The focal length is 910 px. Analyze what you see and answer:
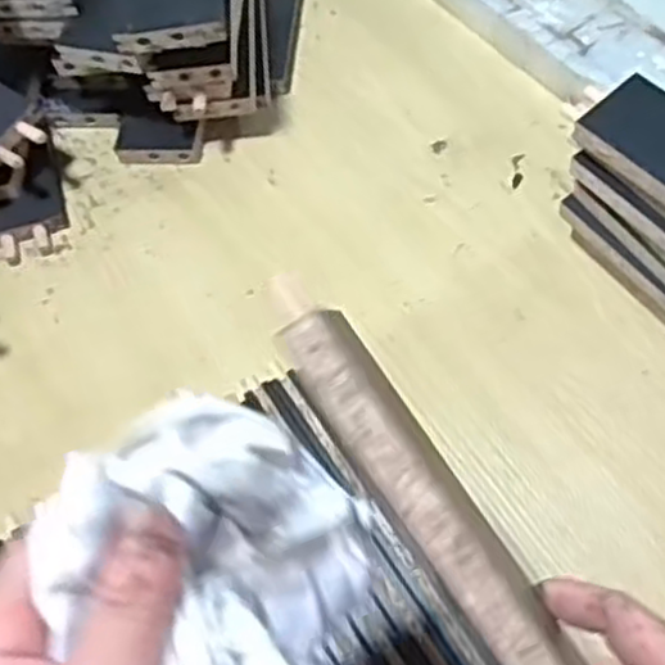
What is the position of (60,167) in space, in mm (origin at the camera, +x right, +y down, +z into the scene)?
(-184, -118, 689)

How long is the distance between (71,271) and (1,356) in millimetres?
68

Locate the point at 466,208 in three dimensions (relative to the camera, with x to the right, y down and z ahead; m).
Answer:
(0.094, -0.086, 0.622)

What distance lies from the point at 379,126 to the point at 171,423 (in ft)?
1.398

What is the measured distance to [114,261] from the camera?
647mm

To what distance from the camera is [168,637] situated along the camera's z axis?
0.907 ft

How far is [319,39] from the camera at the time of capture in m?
0.721

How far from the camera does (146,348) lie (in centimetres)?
60.8

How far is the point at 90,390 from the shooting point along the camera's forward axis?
0.602m

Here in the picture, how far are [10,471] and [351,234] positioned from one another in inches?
9.72

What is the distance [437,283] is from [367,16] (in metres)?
0.257

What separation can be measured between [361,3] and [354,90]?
92 mm

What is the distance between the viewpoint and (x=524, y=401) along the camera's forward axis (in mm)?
552

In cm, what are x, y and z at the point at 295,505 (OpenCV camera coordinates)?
(-0.9, 5.5, 30.8)

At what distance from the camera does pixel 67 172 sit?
2.251 ft

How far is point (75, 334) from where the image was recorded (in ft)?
2.046

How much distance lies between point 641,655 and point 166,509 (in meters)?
0.172

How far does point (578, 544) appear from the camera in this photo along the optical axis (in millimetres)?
509
